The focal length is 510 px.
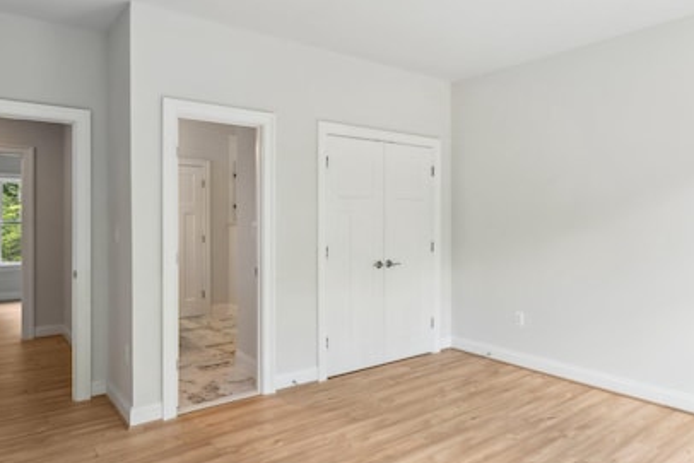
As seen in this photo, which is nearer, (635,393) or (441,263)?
(635,393)

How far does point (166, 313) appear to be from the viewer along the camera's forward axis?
3594 millimetres

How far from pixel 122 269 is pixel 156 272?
337 mm

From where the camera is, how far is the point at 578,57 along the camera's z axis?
3.96 m

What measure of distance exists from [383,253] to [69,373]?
2.93 m

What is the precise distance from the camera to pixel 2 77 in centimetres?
376

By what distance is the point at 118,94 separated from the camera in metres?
3.74

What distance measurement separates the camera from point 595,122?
3844 millimetres

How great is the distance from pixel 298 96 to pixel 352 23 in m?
0.76

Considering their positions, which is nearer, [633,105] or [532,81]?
[633,105]

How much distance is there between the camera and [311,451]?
3.01 meters

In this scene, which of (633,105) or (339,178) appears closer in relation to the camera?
(633,105)

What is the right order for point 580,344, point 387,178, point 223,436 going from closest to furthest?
point 223,436 < point 580,344 < point 387,178

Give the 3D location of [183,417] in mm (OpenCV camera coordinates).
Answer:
(-1075, 1251, 3616)

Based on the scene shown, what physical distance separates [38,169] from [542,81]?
219 inches

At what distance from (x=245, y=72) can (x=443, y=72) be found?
195 cm

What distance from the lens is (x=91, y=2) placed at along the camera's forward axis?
3.50 meters

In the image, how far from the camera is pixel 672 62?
3347mm

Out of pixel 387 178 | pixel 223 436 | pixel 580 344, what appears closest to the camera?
pixel 223 436

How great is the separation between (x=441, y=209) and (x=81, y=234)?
3.10m

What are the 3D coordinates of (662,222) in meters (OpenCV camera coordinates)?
(2.28, -0.06, 3.42)

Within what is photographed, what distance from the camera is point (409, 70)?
4.77 meters

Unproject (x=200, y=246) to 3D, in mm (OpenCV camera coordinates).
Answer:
(-1946, 203, 7256)
